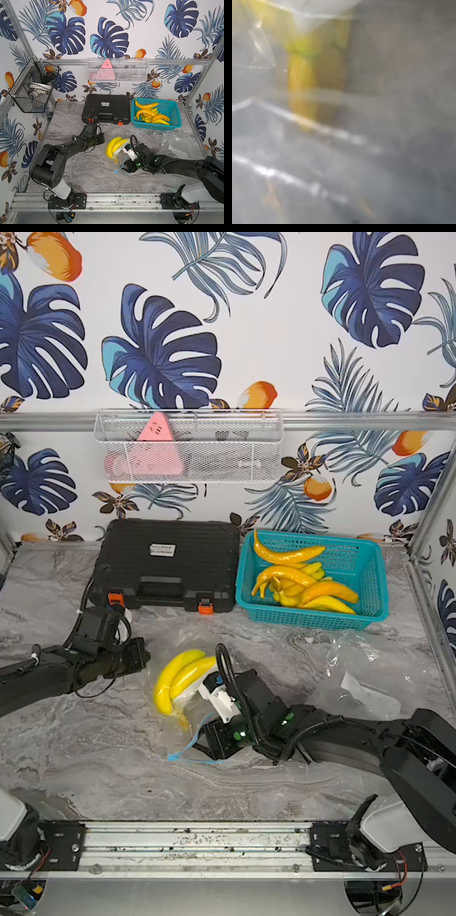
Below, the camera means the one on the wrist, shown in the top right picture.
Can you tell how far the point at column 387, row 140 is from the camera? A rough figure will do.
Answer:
13 cm
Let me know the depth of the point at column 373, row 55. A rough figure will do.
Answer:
13 cm
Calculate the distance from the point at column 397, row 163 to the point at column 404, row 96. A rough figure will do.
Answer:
3 cm
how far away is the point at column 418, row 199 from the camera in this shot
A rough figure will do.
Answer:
12 cm
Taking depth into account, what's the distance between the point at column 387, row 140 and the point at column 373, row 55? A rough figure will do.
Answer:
4 cm
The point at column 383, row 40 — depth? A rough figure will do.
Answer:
13 cm
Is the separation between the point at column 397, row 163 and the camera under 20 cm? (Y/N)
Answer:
Y
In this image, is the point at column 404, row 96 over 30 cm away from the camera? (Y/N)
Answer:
N
